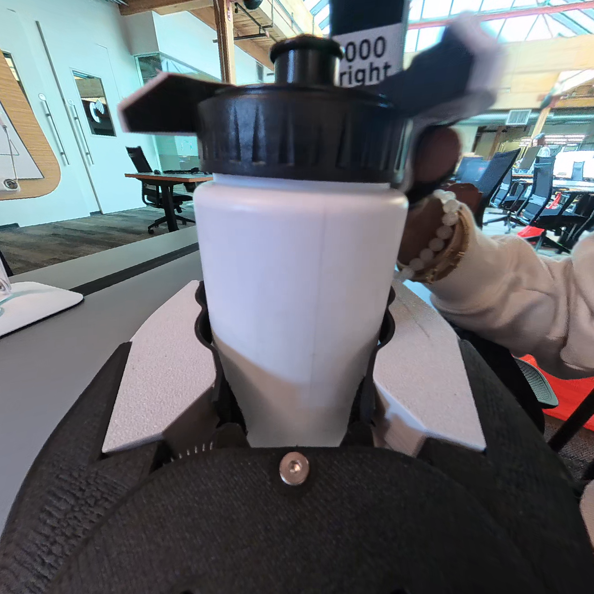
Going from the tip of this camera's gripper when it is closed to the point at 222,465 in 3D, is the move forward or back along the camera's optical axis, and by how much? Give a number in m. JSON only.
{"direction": "back", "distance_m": 0.094}

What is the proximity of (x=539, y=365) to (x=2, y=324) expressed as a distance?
0.67m

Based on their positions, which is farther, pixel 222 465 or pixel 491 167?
pixel 491 167

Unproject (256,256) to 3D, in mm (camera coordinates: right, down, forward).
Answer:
(-11, -11, 66)

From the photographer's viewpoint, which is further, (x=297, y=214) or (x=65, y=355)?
(x=65, y=355)

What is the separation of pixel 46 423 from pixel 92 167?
5.40 m

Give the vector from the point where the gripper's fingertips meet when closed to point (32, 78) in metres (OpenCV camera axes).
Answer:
(-3.428, -2.825, 3.093)

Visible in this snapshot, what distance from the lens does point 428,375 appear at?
73 mm

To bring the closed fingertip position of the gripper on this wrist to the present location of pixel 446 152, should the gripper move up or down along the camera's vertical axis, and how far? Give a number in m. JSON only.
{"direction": "up", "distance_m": 0.043}

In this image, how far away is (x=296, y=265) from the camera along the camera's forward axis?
0.07 metres

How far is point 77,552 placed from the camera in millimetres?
40

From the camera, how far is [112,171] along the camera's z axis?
4337 millimetres

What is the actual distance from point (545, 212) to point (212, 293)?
3.93m

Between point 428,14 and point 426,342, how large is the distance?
7619mm

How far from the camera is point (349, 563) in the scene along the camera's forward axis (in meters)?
0.04

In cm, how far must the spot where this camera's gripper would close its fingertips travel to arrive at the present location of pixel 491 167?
251.4

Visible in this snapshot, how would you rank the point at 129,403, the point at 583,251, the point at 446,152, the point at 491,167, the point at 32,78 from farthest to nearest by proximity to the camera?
the point at 32,78 → the point at 491,167 → the point at 583,251 → the point at 446,152 → the point at 129,403

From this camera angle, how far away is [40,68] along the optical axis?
3.28 metres

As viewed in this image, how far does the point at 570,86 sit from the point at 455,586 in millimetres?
8289

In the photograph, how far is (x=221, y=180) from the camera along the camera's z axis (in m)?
0.07

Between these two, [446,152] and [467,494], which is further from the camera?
[446,152]

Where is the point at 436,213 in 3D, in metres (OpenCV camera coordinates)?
(0.099, -0.059, 0.178)

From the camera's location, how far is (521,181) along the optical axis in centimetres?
335.6

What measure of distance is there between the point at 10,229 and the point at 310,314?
16.577ft

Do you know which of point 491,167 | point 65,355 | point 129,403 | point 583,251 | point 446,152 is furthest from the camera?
point 491,167

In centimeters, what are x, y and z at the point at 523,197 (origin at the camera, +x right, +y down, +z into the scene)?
(304.0, -133.4, 334.3)

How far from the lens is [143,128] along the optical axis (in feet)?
0.24
